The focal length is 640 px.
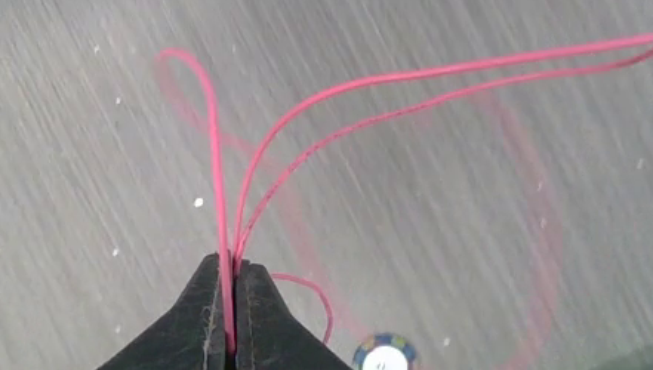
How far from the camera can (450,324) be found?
400 millimetres

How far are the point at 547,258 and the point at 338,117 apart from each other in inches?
5.92

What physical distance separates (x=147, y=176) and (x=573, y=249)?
26.2 cm

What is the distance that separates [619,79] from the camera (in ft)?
1.297

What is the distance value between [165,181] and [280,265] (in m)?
0.089

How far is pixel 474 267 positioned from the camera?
0.399m

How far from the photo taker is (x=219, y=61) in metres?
0.389

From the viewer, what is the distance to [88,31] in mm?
386

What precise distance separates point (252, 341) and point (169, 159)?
312mm

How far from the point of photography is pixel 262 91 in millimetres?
390

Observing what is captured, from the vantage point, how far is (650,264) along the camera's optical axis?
401 mm

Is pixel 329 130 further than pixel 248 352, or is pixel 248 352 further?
pixel 329 130

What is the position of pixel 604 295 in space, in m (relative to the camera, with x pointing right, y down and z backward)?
(0.164, 0.066, -0.401)

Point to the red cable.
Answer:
[444, 80]

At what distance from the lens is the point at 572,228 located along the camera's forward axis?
1.309 feet

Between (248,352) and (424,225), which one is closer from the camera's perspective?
(248,352)

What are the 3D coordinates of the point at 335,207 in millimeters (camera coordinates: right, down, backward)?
(4, 14, -395)
